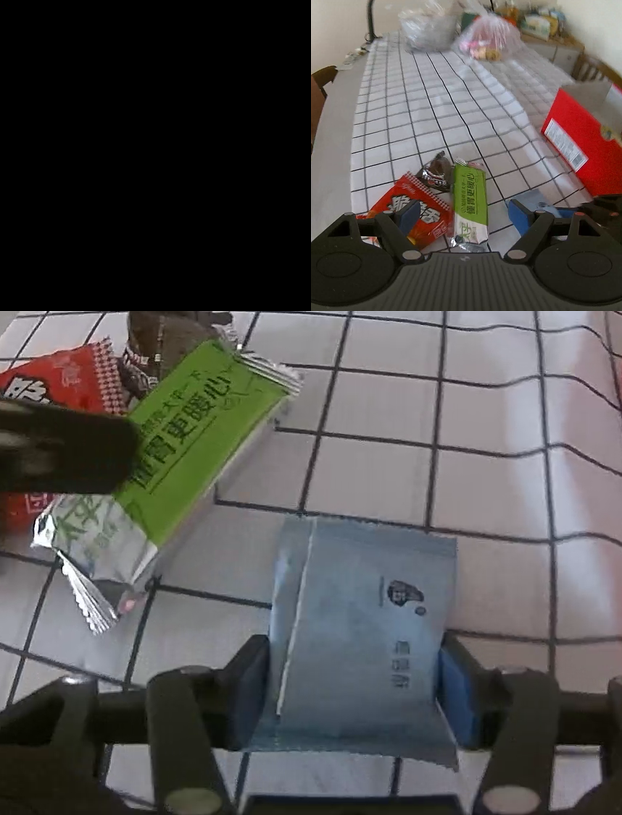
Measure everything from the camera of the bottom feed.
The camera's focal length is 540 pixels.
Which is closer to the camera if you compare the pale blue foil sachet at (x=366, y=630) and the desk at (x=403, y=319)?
the pale blue foil sachet
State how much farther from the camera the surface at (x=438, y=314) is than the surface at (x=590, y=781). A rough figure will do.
11 cm
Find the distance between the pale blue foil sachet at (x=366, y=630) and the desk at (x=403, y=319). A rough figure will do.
18 cm
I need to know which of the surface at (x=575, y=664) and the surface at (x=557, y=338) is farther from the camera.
the surface at (x=557, y=338)
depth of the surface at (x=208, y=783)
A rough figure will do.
6 cm
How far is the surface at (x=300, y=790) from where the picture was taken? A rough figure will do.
16 cm
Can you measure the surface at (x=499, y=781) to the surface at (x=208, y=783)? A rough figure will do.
4 cm
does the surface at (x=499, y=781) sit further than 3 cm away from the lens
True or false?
true
